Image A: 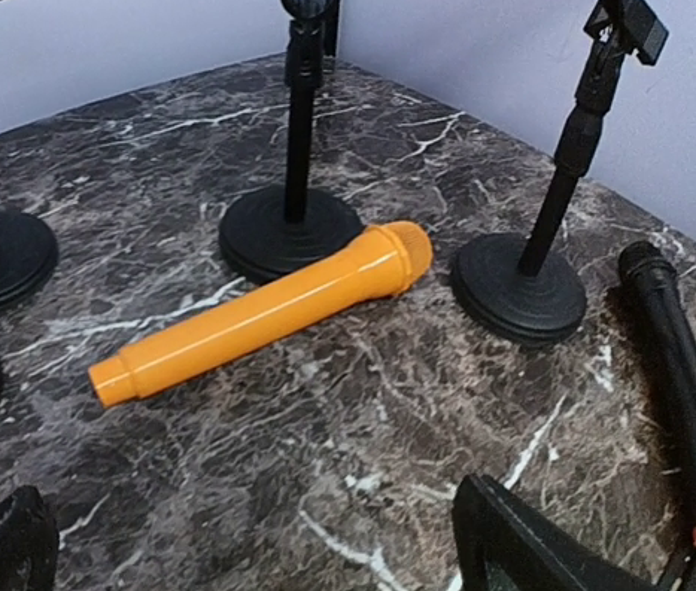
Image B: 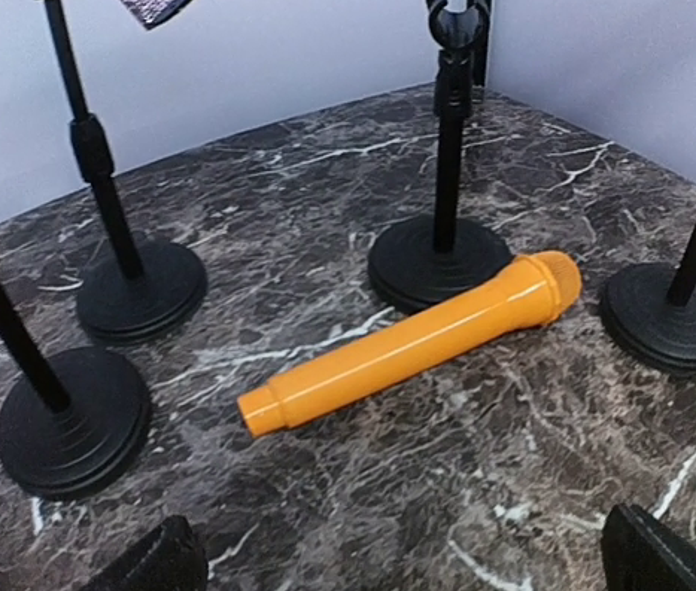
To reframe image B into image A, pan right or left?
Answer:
right
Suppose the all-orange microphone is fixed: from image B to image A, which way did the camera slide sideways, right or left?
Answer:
right
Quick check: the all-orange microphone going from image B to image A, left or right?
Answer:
left
